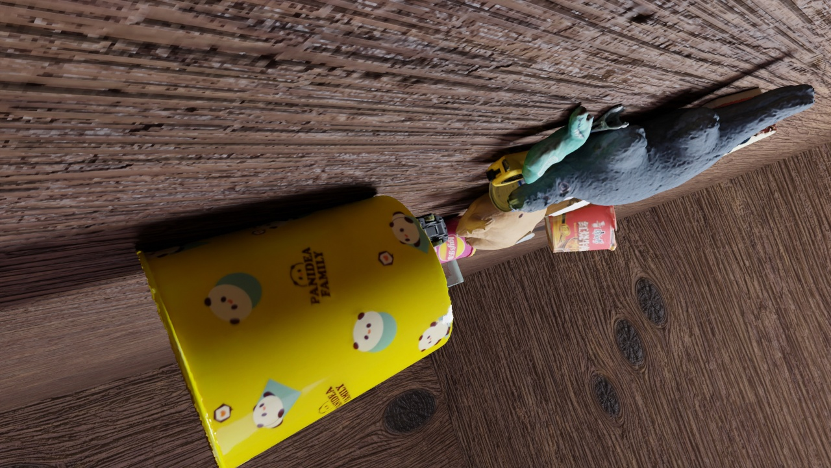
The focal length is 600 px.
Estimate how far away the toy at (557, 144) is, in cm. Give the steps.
Endpoints: (523, 179), (593, 116)
Physical span ≈ 9.6 cm
Span in the image = √((593 − 523)² + (179 − 116)²) = 94 px
Distance from the camera = focal length × physical span ÷ span in the image = 600 × 9.6 ÷ 94 = 61.3 cm
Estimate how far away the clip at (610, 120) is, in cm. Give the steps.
Endpoints: (591, 132), (629, 123)
Physical span ≈ 4.2 cm
Span in the image = √((629 − 591)² + (132 − 123)²) = 39 px
Distance from the camera = focal length × physical span ÷ span in the image = 600 × 4.2 ÷ 39 = 64.6 cm
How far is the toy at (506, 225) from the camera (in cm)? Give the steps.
Endpoints: (459, 219), (542, 219)
Physical span ≈ 12.1 cm
Span in the image = 542 − 459 = 83 px
Distance from the camera = focal length × physical span ÷ span in the image = 600 × 12.1 ÷ 83 = 87.5 cm
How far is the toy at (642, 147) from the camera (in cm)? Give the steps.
Endpoints: (511, 194), (807, 108)
Physical span ≈ 36.2 cm
Span in the image = √((807 − 511)² + (194 − 108)²) = 308 px
Distance from the camera = focal length × physical span ÷ span in the image = 600 × 36.2 ÷ 308 = 70.5 cm
